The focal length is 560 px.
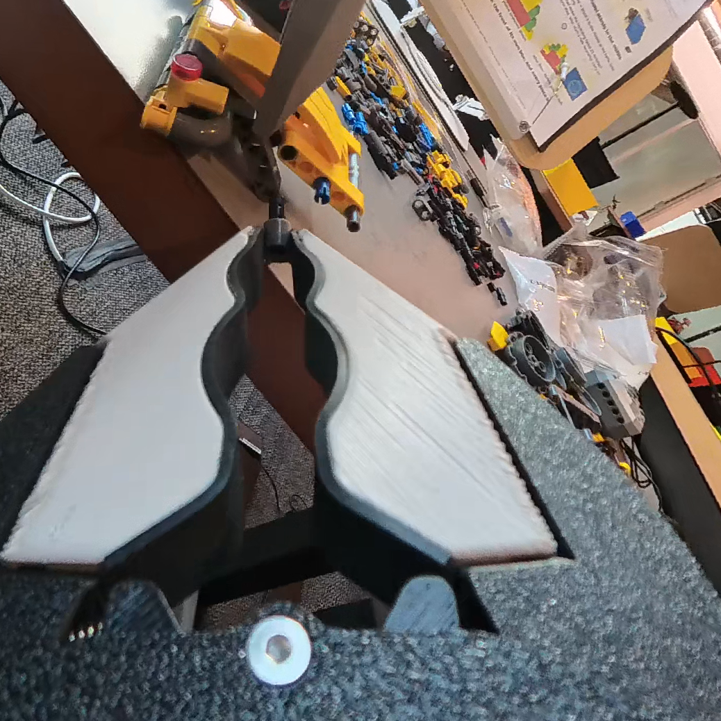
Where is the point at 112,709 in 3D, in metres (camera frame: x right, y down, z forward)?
(-0.022, 0.029, 0.049)

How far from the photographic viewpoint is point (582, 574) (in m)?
0.070

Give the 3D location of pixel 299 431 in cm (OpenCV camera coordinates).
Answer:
(-2.3, 2.1, 19.2)

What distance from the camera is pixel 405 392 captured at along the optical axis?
3.51 inches

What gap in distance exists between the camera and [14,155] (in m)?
0.920

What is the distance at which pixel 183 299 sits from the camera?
0.103 m

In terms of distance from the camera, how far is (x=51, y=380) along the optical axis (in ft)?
0.273

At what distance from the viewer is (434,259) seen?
334mm

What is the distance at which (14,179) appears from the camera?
907mm

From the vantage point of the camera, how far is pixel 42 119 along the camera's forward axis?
0.141 metres

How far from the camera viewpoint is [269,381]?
0.182 meters
